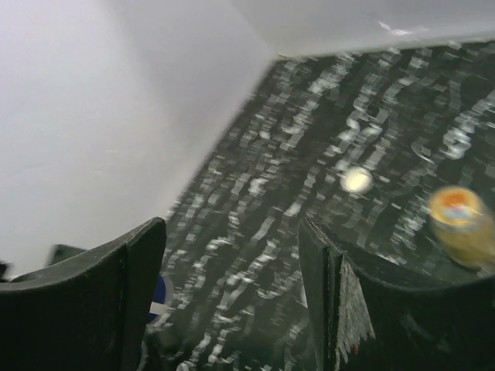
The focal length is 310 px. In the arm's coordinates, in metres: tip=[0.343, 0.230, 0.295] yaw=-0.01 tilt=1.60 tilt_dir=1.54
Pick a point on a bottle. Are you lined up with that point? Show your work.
Bottle: pixel (462, 224)
Spot straight below the gripper: (412, 340)
Gap right in the image ≈ 0.091 m
Gap up in the image ≈ 0.058 m
Image right, in the arm's axes = (cos(yaw), sin(yaw)) = (cos(-0.01), sin(-0.01)) = (1.000, -0.010)
Image up, in the arm's axes = (-sin(yaw), cos(yaw)) = (0.010, 1.000)
Move = gap right × image right + gap up × image up = 0.091 × (1.000, -0.010) + 0.058 × (0.010, 1.000) = (0.092, 0.057) m
Goal = tip + move = (0.343, 0.230) + (0.092, 0.057) = (0.435, 0.287) m
Distance to move = √(0.092² + 0.057²) = 0.108 m
Lined up (within 0.02 m)? 0.108 ≥ 0.02, so no
